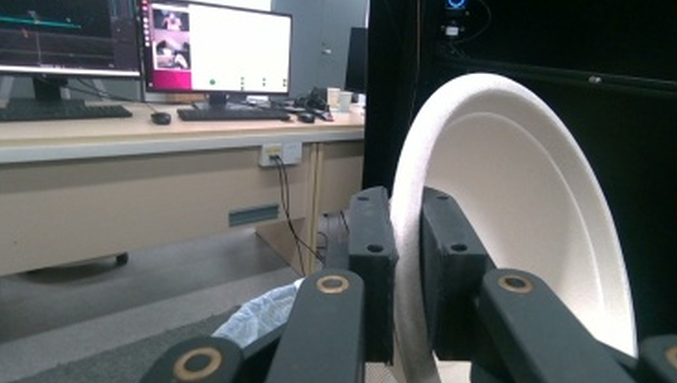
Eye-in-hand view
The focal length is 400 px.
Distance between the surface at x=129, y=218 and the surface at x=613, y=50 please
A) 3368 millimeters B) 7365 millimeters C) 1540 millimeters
C
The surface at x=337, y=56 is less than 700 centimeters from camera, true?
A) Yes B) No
A
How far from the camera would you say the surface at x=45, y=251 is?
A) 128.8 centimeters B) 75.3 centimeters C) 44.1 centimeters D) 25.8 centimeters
A
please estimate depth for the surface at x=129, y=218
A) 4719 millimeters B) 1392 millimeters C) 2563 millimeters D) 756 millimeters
B
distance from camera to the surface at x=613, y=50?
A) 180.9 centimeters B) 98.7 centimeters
B
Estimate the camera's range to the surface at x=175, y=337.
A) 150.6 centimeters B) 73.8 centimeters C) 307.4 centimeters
A
